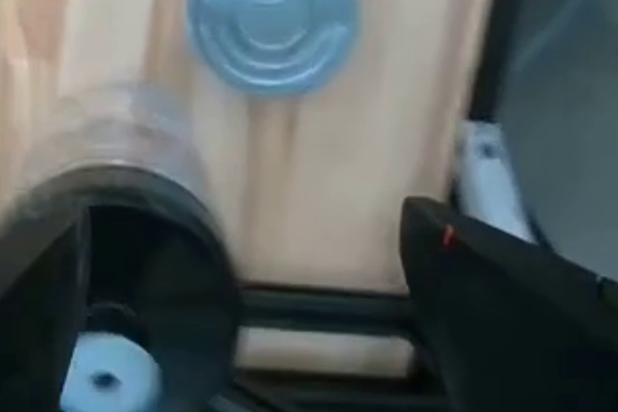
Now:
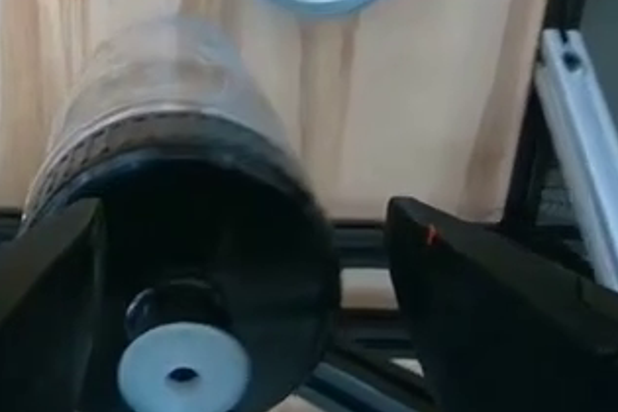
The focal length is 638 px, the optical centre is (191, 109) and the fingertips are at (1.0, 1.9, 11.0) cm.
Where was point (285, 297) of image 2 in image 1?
[196, 328]
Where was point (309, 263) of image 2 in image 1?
[218, 306]
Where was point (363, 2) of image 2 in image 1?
[305, 87]
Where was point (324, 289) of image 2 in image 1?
[231, 329]
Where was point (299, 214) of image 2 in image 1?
[212, 262]
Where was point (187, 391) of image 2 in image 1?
[108, 395]
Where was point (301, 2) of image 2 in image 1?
[250, 83]
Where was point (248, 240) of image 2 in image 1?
[169, 278]
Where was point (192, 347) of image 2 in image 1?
[115, 356]
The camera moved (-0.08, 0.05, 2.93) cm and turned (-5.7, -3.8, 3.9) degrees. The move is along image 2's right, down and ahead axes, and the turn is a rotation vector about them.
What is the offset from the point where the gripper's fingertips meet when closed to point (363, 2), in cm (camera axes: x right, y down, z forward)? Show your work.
In image 1: (305, 87)
Lens distortion: small, but there's too little parallax to triangulate reliably
Depth by eye ≈ 28.2 cm
Right of the camera = (x - centre x) · depth / focal length = (363 - 191) · 28.2 / 638 = 7.6 cm
Down from the camera = (y - centre y) · depth / focal length = (2 - 109) · 28.2 / 638 = -4.7 cm
Offset = (right, down, depth) - fingertips = (7.6, -4.7, 28.2) - (1.0, 1.9, 11.0) = (6.6, -6.6, 17.2) cm
Is that point where the fingertips would close? no
